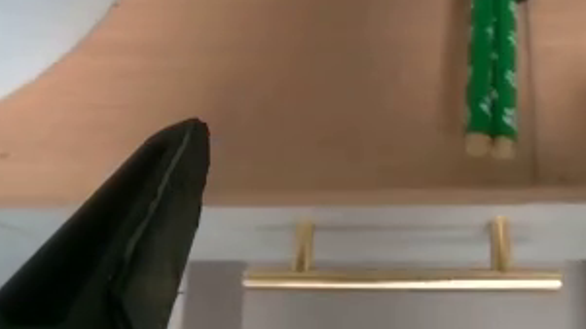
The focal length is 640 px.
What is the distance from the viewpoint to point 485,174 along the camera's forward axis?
187 millimetres

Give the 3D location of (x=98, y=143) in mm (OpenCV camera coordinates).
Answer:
(-62, -7, 219)

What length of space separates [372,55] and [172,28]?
70mm

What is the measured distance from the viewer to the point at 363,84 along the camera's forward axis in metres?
0.20

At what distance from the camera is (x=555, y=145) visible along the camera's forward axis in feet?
0.60

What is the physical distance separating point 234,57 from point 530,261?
19.5cm

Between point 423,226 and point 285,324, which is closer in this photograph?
point 423,226

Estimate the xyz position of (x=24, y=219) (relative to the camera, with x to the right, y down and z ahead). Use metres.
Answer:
(-0.089, 0.018, 0.233)

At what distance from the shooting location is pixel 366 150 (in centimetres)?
19.8

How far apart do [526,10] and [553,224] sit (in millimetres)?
77

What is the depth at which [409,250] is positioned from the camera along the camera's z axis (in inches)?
11.24

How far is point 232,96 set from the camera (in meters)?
0.21

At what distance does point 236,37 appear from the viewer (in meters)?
0.22

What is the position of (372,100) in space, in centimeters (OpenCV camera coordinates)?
(2.6, -2.1, 20.3)

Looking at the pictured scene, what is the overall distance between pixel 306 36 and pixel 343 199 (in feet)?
0.19

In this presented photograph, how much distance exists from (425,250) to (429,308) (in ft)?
1.01

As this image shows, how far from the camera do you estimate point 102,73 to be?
22.7cm

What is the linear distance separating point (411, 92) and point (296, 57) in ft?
0.13

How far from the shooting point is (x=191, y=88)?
218 millimetres
